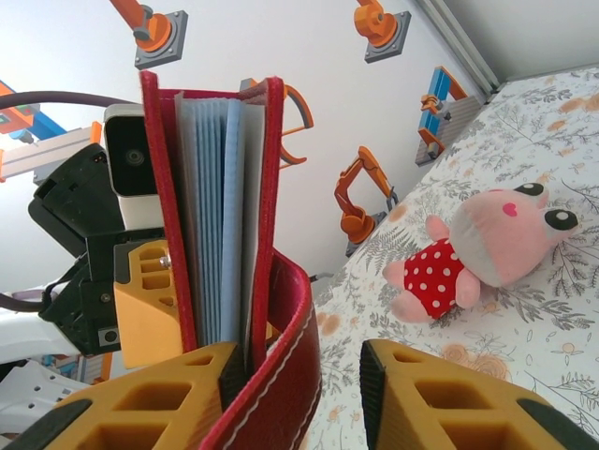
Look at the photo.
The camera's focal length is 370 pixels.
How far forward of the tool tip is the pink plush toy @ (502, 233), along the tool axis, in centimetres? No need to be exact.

26 centimetres from the fingertips.

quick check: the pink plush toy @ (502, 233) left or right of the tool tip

Right for the pink plush toy @ (502, 233).

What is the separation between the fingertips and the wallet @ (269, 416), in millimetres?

I'd put it at 26 millimetres.

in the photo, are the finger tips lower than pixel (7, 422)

No.

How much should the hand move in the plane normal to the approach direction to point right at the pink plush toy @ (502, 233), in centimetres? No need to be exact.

It's 20 centimetres to the right and 10 centimetres down in the gripper's frame.

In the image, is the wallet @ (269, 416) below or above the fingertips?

In the image, the wallet @ (269, 416) is below the fingertips.

